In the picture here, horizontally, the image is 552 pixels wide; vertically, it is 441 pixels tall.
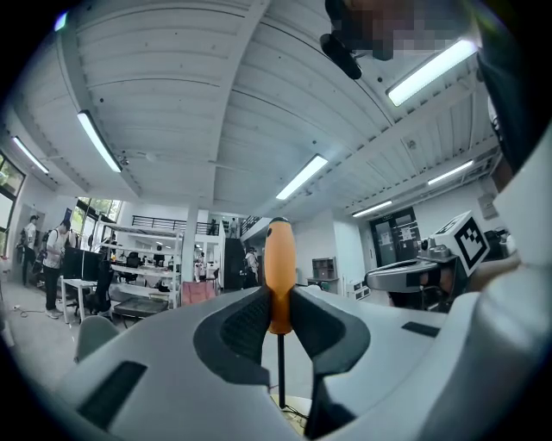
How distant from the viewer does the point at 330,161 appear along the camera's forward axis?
2.144 metres

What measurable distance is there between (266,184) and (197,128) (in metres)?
1.722

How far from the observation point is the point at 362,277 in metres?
3.725

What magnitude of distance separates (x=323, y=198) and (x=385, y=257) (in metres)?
3.717

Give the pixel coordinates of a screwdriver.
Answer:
(279,267)

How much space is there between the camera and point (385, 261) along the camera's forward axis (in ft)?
13.760

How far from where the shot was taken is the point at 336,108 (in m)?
1.201

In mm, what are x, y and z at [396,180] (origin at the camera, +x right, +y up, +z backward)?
(2972, 1067, -2545)

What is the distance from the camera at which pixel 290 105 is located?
47.79 inches

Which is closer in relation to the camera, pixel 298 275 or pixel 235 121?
pixel 235 121

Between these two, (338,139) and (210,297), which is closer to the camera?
(338,139)

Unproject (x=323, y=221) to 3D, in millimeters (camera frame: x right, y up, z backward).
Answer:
(1505, 24, -4188)

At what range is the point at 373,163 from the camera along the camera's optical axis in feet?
6.887

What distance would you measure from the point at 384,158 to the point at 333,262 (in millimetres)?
2967

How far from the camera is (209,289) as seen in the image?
2456mm

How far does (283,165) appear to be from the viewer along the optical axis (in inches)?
89.16

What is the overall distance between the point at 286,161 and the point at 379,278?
2319 millimetres

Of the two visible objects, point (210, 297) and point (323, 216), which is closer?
point (210, 297)
